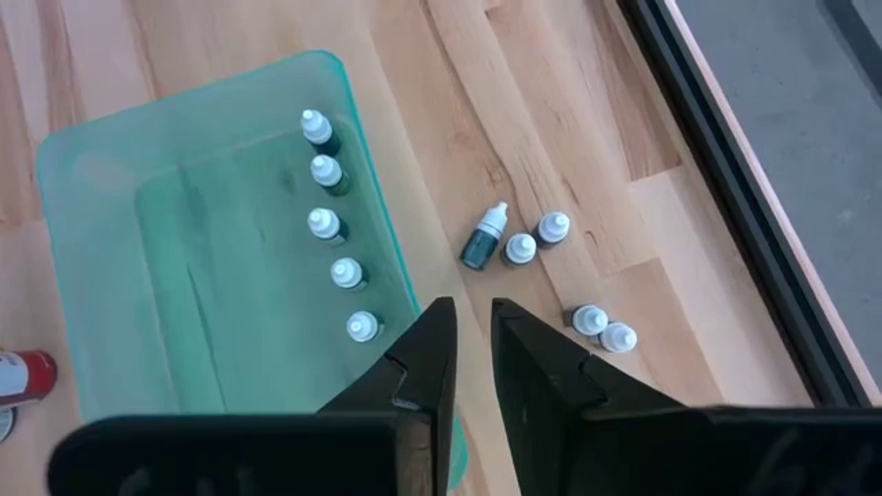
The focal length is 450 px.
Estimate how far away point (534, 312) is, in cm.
29.9
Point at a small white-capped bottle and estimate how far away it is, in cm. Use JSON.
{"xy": [328, 228], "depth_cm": 27.4}
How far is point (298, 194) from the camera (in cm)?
31.7
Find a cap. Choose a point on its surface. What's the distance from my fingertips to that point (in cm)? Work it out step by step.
Where the fingertips would meet: pixel (481, 321), depth ~ 10.9 cm
Cap: pixel (313, 121), depth ~ 28.2 cm
Forward = object depth - fingertip depth = 28.2 - 10.9 = 17.3 cm
Right of the fingertips ~ -8.9 cm
Down from the fingertips ~ -9.6 cm
Distance = sqrt(forward**2 + right**2 + down**2) = sqrt(17.3**2 + (-8.9)**2 + (-9.6)**2) = 21.7 cm
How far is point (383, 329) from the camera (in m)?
0.299
